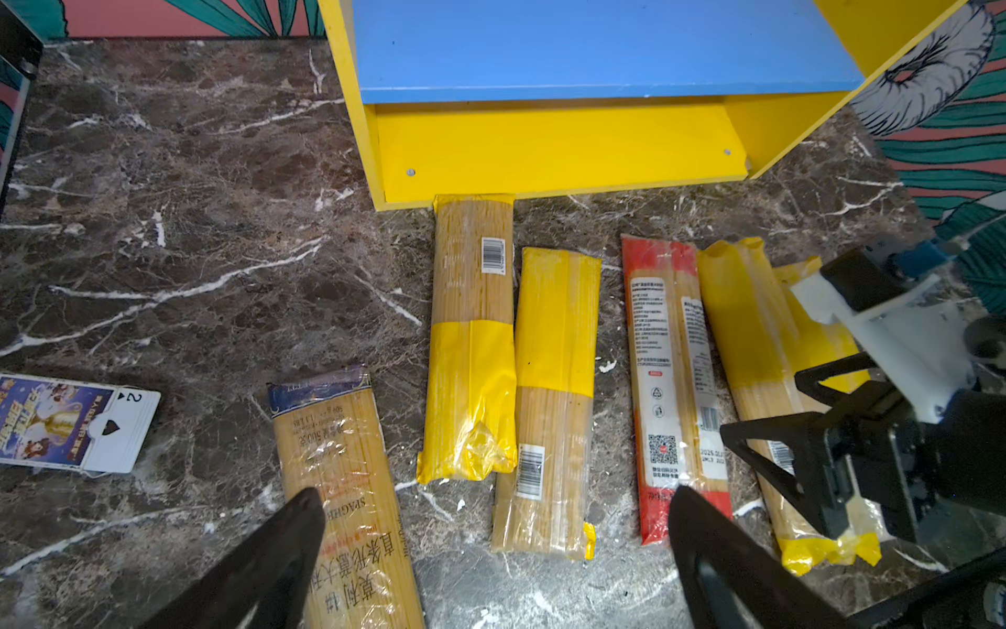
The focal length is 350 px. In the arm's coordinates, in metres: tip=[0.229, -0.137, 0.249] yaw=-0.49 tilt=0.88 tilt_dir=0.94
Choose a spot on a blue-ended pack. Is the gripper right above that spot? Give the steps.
Blue-ended pack: at (349, 490)
Going straight down, the gripper lands at: (451, 476)
Gap right in the picture ≈ -0.078 m
Gap up in the picture ≈ -0.009 m
Picture right, in the arm's axes = (cos(yaw), sin(yaw)) = (cos(-0.49), sin(-0.49)) = (0.882, -0.471)
Picture up, in the arm's axes = (-sin(yaw), cos(yaw)) = (0.471, 0.882)
Move = gap right × picture right + gap up × picture up = -0.078 × (0.882, -0.471) + (-0.009) × (0.471, 0.882) = (-0.073, 0.029) m
Target = tip + move = (0.229, -0.137) + (-0.073, 0.029) = (0.156, -0.108) m
Length of the move = √((-0.073)² + 0.029²) = 0.079 m
Lined up (within 0.02 m)? 0.079 ≥ 0.02, so no
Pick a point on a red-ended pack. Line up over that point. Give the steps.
Red-ended pack: at (669, 381)
Going straight down, the gripper lands at: (451, 476)
Gap right in the picture ≈ 0.206 m
Gap up in the picture ≈ 0.076 m
Picture right, in the arm's axes = (cos(yaw), sin(yaw)) = (cos(-0.49), sin(-0.49)) = (0.882, -0.471)
Picture up, in the arm's axes = (-sin(yaw), cos(yaw)) = (0.471, 0.882)
Move = gap right × picture right + gap up × picture up = 0.206 × (0.882, -0.471) + 0.076 × (0.471, 0.882) = (0.217, -0.030) m
Target = tip + move = (0.229, -0.137) + (0.217, -0.030) = (0.446, -0.167) m
Length of the move = √(0.217² + (-0.030)²) = 0.219 m
Lined up before the move (within 0.02 m)? 0.219 ≥ 0.02, so no
